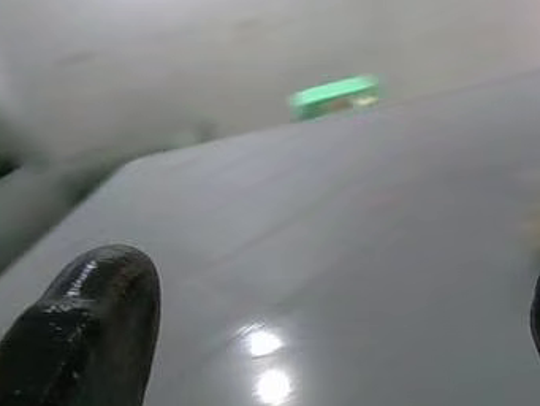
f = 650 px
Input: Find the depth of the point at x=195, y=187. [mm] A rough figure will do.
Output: 855 millimeters
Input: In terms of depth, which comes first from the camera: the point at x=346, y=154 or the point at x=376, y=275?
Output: the point at x=376, y=275
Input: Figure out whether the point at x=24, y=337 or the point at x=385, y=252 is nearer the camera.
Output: the point at x=24, y=337
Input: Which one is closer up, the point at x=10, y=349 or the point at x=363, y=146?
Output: the point at x=10, y=349
